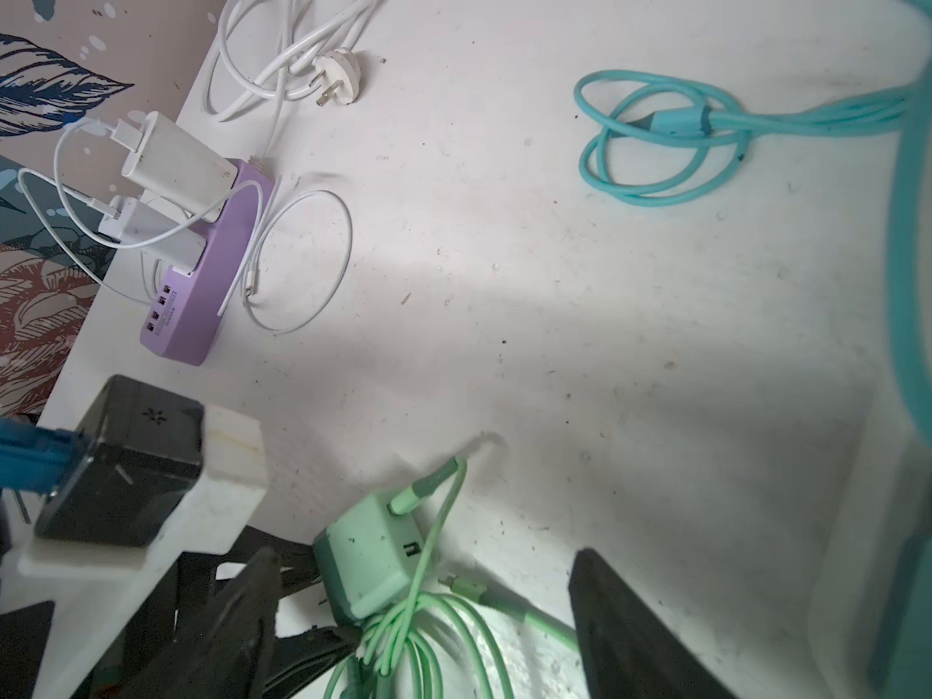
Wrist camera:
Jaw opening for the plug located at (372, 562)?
5.0 centimetres.

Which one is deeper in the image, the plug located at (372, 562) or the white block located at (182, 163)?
The white block.

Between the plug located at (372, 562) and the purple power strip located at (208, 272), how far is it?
24.4 centimetres.

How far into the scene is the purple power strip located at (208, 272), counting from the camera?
30.5 centimetres.

